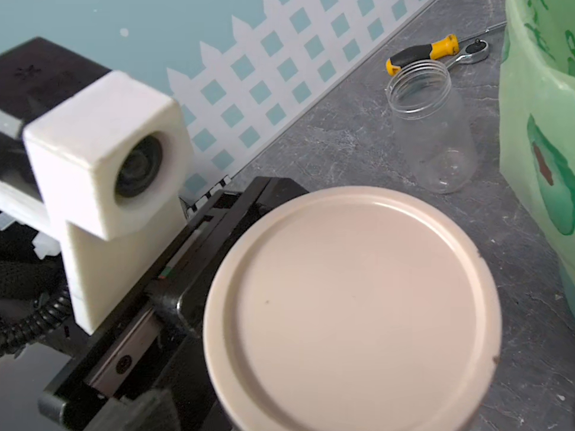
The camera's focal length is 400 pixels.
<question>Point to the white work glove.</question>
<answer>I can't see the white work glove here.</answer>
